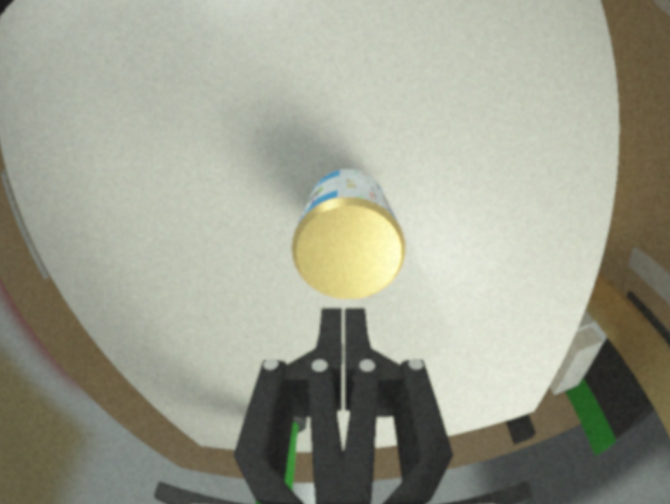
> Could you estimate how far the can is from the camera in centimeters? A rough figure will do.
I'd estimate 16 centimetres.
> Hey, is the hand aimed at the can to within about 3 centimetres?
yes
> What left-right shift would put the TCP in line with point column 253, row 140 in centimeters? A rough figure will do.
Maybe 9 centimetres to the left.
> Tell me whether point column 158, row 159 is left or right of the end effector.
Hmm, left.
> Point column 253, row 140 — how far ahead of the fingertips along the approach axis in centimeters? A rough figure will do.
Close to 18 centimetres.
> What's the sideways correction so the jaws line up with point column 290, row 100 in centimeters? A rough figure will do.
Something like 5 centimetres to the left.
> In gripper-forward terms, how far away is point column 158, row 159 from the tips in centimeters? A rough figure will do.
About 18 centimetres.
